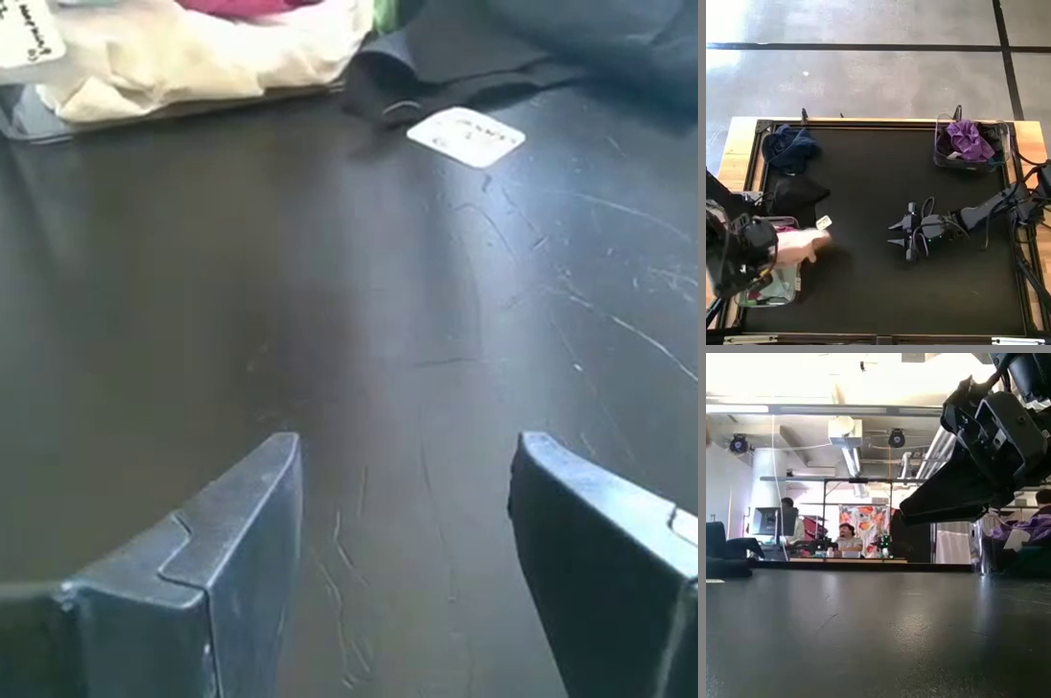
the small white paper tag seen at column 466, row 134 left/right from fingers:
0.046 meters right
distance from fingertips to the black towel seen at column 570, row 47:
0.304 meters
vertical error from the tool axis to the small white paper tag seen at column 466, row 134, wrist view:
0.047 meters up
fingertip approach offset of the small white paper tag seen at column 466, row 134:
0.228 meters
